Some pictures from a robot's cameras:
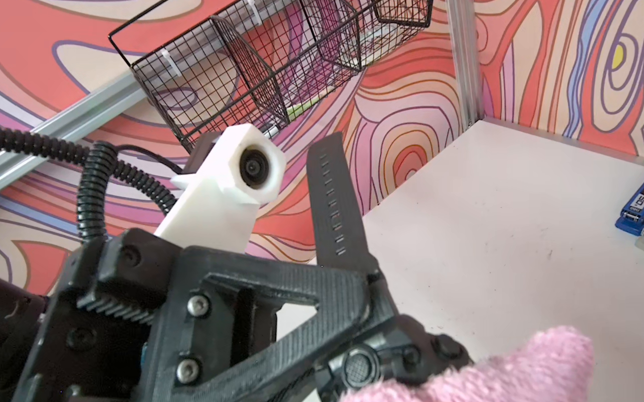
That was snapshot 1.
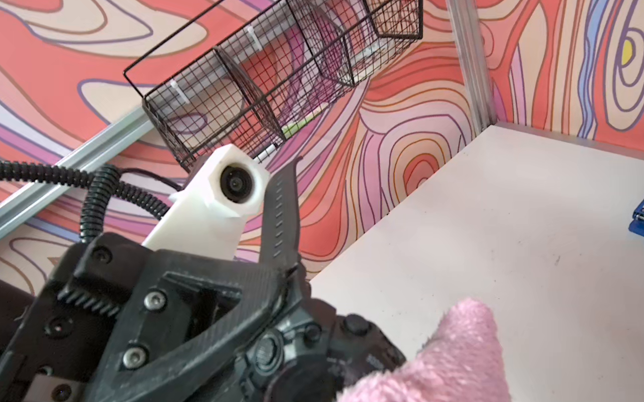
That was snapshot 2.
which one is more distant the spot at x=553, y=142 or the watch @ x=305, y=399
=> spot at x=553, y=142
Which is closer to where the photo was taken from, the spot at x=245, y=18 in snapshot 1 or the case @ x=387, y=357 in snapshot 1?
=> case @ x=387, y=357 in snapshot 1
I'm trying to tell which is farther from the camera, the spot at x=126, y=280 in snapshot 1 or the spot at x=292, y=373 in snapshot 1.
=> spot at x=126, y=280 in snapshot 1
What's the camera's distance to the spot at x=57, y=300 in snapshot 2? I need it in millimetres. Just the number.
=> 148
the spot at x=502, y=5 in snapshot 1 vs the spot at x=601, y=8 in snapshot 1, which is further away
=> spot at x=502, y=5 in snapshot 1
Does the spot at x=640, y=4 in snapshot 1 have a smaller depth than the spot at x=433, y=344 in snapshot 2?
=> nope
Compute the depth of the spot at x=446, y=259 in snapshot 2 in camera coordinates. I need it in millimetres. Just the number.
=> 526
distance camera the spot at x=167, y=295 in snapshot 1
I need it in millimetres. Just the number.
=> 132
